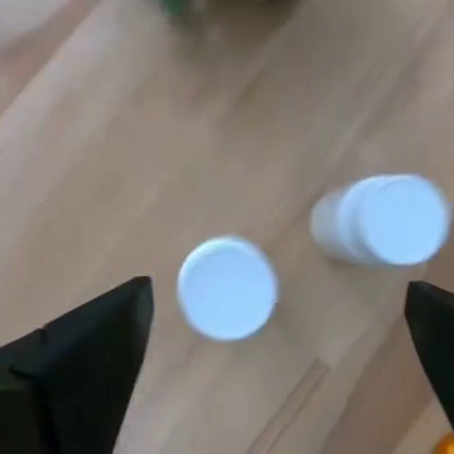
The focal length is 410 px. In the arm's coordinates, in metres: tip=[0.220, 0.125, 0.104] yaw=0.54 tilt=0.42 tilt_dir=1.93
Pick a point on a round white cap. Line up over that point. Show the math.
Round white cap: at (227, 278)
Spot straight below the gripper: (267, 290)
Offset right in the picture: about -0.015 m
Offset up in the picture: about 0.004 m
Picture right, in the arm's axes = (cos(yaw), sin(yaw)) = (cos(0.54), sin(0.54)) = (0.858, 0.514)
Picture up, in the arm's axes = (-sin(yaw), cos(yaw)) = (-0.514, 0.858)
Move = offset right * picture right + offset up * picture up = -0.015 * (0.858, 0.514) + 0.004 * (-0.514, 0.858) = (-0.015, -0.004) m
Target = tip + move = (0.220, 0.125) + (-0.015, -0.004) = (0.205, 0.121) m
Length of the move = sqrt((-0.015)^2 + (-0.004)^2) = 0.016 m
Lined up before moving (within 0.02 m)? 0.016 < 0.02, so yes
